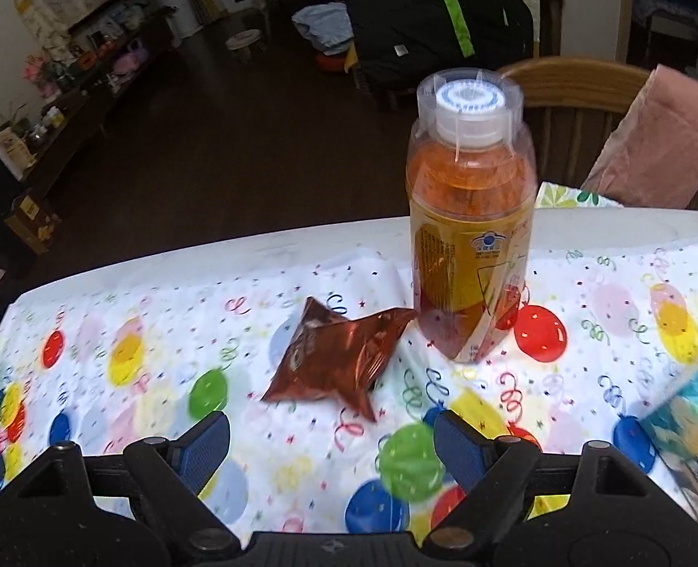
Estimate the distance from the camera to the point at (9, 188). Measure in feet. approximately 5.4 feet
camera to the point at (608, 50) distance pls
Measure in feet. approximately 4.5 feet
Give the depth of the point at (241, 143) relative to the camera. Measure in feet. approximately 6.2 feet
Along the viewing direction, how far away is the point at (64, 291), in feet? approximately 1.4 feet
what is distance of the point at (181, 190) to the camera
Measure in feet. approximately 5.8 feet
